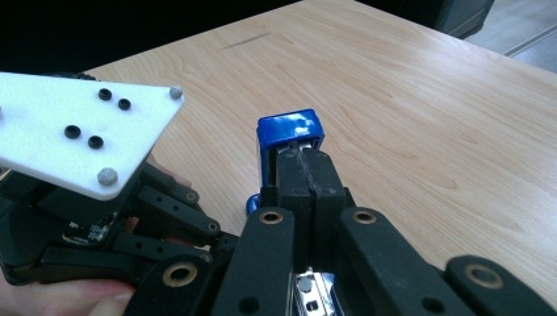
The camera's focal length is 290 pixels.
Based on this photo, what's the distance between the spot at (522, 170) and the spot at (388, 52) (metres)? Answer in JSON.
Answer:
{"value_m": 0.223}
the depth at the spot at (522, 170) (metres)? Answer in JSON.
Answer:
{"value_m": 0.249}
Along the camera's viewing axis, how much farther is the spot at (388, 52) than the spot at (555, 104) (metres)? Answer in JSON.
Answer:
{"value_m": 0.089}
